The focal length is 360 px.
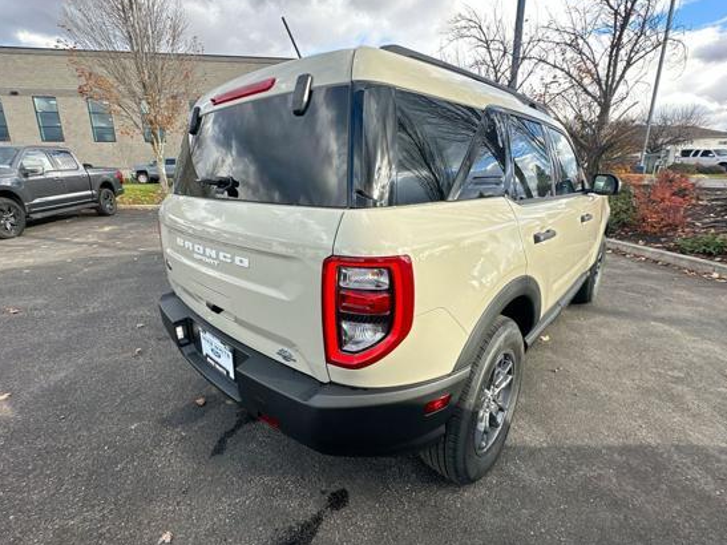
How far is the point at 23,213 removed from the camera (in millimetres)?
7280

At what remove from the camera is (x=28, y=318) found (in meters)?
3.82

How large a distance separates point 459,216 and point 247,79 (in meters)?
1.36

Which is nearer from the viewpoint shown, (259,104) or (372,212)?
(372,212)

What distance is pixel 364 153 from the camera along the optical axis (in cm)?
138

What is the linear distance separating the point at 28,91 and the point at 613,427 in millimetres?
33959

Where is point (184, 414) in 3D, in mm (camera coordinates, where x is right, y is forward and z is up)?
(-1250, 2493, -979)

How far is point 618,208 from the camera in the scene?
8.77 metres

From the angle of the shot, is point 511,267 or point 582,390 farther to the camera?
point 582,390

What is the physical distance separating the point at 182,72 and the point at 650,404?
16333 mm

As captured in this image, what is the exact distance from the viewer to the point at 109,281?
4.98 m

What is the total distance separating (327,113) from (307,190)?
324mm

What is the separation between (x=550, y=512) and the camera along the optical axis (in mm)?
1867

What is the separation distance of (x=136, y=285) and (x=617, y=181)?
5939 mm

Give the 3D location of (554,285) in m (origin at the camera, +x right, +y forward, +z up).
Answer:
(1.44, 2.77, -0.09)

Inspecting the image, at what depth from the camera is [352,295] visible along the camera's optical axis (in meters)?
1.32

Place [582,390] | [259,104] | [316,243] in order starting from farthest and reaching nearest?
[582,390]
[259,104]
[316,243]

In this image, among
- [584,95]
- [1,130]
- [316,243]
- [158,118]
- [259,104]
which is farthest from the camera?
[1,130]

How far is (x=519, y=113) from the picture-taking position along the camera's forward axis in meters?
2.40

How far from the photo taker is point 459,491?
1.98 m

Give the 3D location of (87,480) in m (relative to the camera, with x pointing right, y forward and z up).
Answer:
(-1.51, 1.95, -1.13)

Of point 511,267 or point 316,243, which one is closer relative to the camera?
point 316,243

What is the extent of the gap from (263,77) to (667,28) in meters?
12.0
